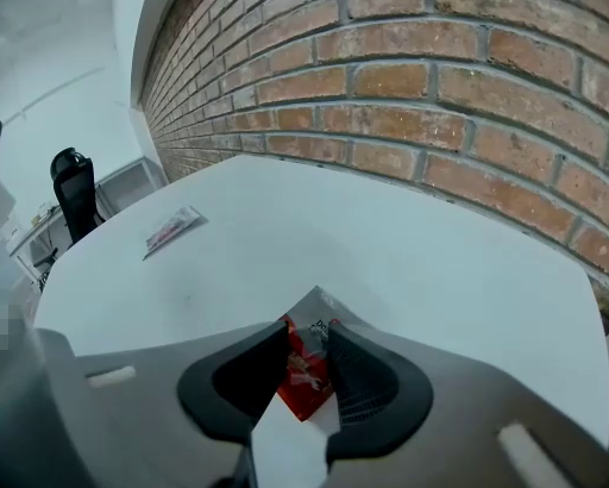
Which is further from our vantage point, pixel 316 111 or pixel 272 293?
pixel 316 111

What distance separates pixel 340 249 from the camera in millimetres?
167

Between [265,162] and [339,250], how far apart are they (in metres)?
0.35

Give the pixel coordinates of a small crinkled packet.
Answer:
[303, 376]

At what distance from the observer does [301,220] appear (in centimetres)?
20.9

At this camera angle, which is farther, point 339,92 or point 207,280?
point 339,92

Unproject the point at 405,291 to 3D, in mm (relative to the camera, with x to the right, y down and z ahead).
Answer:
(78, 37, 125)

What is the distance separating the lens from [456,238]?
158mm

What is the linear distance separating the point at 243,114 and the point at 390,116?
1.281 ft

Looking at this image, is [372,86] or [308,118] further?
[308,118]

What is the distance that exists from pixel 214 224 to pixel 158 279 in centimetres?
9.7

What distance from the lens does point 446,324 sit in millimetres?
99

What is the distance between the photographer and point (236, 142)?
50.1 centimetres

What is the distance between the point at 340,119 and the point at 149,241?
34.6 centimetres

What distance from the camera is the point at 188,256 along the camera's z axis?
0.595ft

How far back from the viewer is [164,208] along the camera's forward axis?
284 mm

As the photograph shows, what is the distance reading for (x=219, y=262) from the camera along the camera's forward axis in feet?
0.56

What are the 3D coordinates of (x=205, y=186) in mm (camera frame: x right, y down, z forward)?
(-208, -119, 338)
